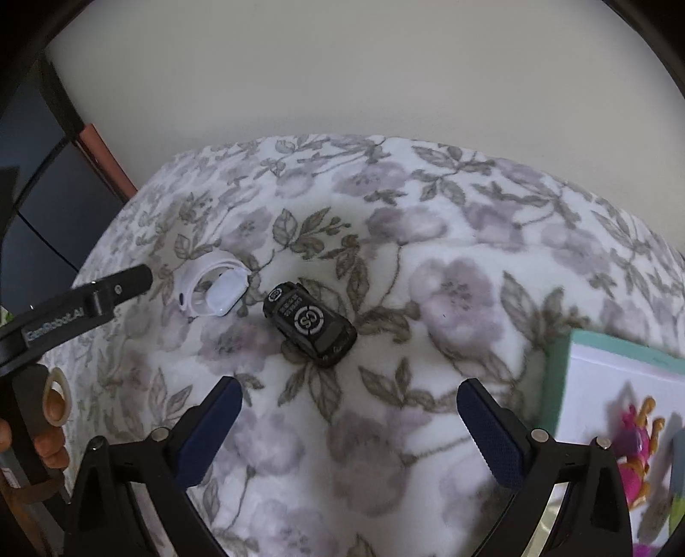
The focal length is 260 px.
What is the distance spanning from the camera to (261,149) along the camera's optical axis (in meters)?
0.342

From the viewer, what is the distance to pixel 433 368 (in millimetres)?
149

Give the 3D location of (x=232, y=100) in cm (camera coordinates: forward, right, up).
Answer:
(34.3, -21.0, 36.9)

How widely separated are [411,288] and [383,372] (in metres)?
0.060

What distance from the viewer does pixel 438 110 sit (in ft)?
0.774

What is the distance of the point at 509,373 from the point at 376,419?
8.5cm

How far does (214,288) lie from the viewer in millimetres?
207

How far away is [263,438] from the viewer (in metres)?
0.149

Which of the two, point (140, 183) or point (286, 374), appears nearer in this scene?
point (286, 374)

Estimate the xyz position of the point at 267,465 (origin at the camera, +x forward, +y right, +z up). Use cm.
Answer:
(13.9, -5.1, -10.4)

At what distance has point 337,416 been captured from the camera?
147 millimetres

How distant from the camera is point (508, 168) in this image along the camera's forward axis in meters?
0.214

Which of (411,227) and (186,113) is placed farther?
(186,113)

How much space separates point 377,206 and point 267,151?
23.0cm

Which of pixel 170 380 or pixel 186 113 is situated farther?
pixel 186 113

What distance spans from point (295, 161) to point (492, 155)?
237 mm

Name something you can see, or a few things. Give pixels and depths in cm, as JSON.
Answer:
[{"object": "teal-rimmed tray", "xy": [557, 377], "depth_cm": 10.7}, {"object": "black toy car", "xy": [309, 324], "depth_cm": 15.2}, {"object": "white earbud case", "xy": [212, 289], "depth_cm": 20.7}, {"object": "flowered cloth", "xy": [450, 300], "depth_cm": 16.6}]

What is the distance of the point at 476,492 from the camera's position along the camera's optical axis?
10.7cm
